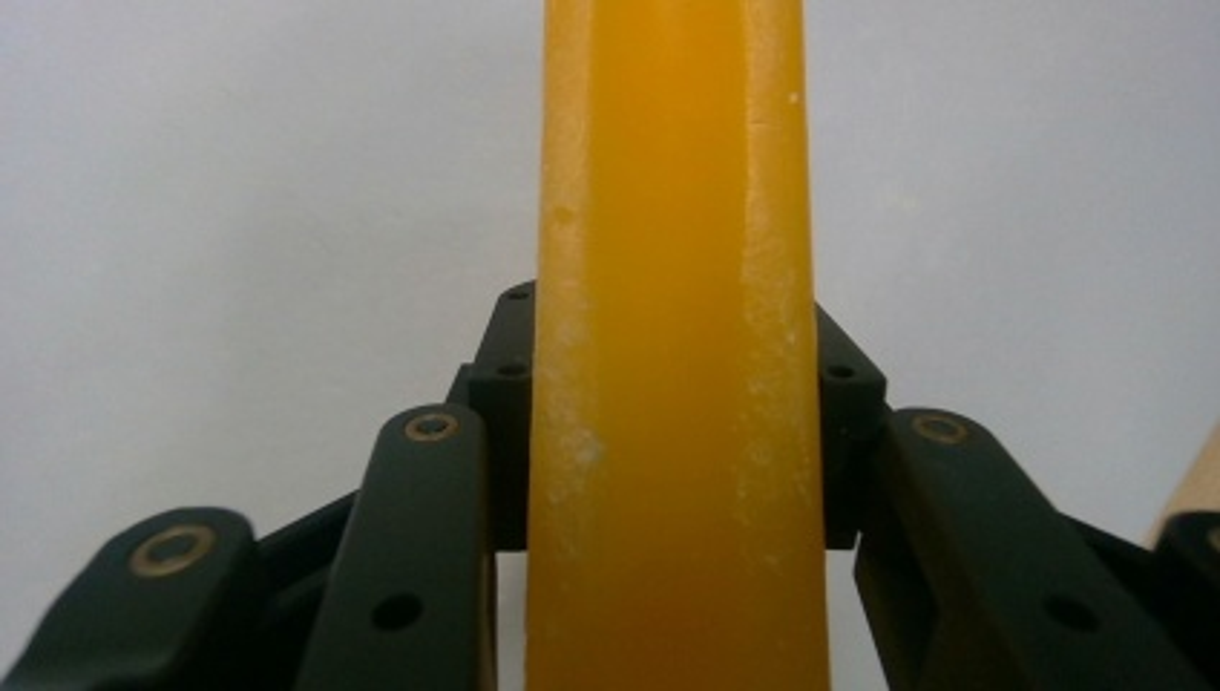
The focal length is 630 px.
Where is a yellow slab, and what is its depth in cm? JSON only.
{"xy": [674, 490], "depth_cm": 7.0}
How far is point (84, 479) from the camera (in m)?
0.14
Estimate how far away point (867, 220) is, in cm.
17.9
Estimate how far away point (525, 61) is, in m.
0.18
